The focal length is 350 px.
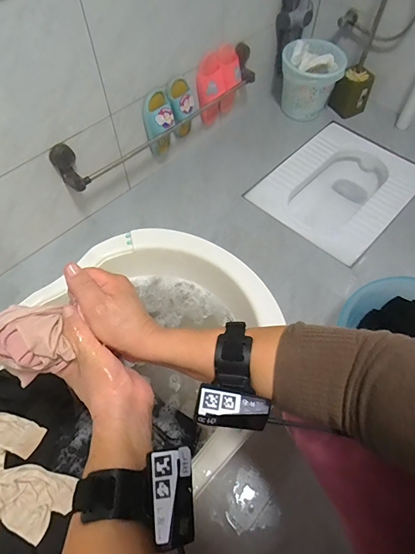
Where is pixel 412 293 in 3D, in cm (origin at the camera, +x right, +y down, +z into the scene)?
(53.5, 4.4, 90.0)

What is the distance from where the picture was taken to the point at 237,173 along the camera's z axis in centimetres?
137.0

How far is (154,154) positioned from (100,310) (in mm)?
933

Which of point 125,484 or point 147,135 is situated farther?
point 147,135

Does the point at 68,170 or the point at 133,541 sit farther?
the point at 68,170

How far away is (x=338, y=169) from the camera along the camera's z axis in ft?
4.69

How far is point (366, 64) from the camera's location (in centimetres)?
141.7

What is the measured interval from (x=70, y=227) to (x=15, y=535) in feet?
2.50

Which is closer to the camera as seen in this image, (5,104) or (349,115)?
(5,104)

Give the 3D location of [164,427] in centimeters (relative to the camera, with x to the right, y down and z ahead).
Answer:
(-8.6, 30.1, 69.9)

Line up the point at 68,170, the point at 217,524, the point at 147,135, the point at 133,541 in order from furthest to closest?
the point at 147,135 → the point at 68,170 → the point at 217,524 → the point at 133,541

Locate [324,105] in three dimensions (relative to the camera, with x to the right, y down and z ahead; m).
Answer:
(0.482, -0.703, 1.442)

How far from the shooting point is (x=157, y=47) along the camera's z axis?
0.97 metres

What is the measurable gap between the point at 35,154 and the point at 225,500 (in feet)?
2.99

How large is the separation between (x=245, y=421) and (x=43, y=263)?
889 mm

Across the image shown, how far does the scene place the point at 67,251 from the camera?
3.436 ft

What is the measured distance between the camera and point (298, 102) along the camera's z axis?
1.34 metres

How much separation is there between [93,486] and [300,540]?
2.085ft

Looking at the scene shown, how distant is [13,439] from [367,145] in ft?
4.71

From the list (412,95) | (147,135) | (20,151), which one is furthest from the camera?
(412,95)

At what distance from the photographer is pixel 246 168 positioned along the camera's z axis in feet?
4.54

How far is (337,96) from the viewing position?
146.8 centimetres

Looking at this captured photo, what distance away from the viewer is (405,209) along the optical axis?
1227 millimetres
